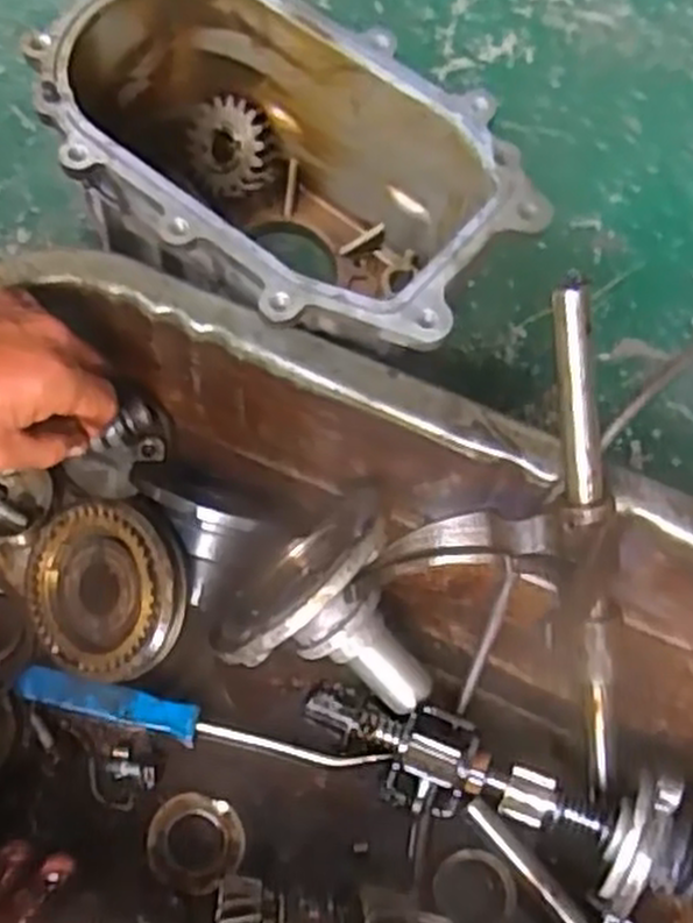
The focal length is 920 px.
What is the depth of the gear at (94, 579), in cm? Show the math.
Opposite edges: (104, 501), (104, 682)
Actual span parallel to the image plane ≈ 9.3 cm
Span in pixels = 682 - 501 = 181 px
Depth = focal length × actual span / span in pixels = 920 × 9.3 / 181 = 47.3 cm
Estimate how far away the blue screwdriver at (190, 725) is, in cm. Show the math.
Opposite edges: (17, 677), (377, 764)
Actual span parallel to the image plane ≈ 19.3 cm
Span in pixels = √((377 - 17)² + (764 - 677)²) = 370 px
Depth = focal length × actual span / span in pixels = 920 × 19.3 / 370 = 48.0 cm
